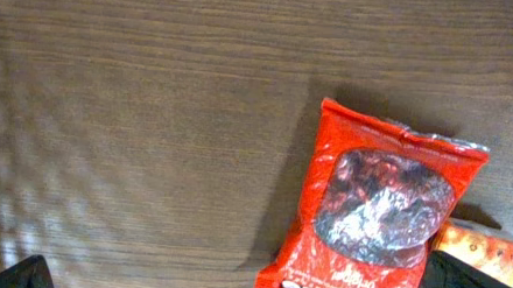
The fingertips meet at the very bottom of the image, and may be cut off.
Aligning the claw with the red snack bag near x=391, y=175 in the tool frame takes 10 cm right and 6 cm down.
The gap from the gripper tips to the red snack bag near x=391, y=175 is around 18 cm.
